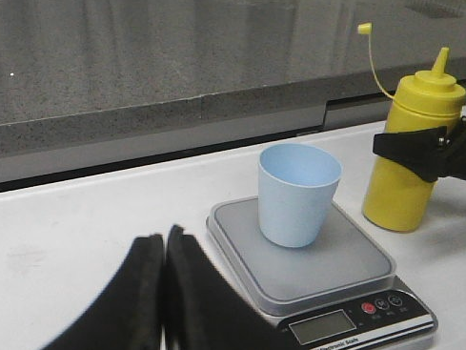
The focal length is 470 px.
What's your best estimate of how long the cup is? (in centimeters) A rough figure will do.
10

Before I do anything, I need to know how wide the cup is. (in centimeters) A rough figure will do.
6

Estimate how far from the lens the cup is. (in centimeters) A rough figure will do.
47

